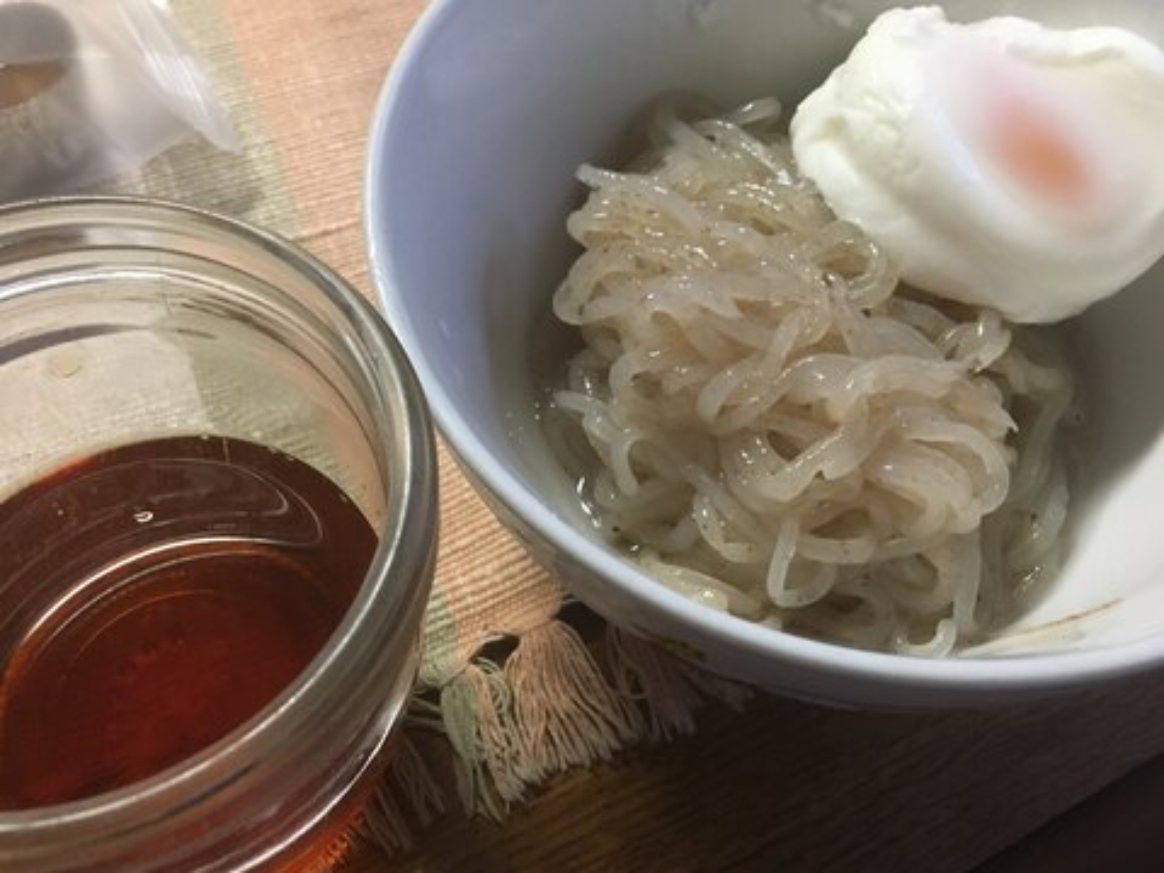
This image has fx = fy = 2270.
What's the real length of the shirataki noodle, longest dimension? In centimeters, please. 9.0 cm, roughly.
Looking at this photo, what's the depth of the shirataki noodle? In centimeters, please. Close to 33.2 cm.
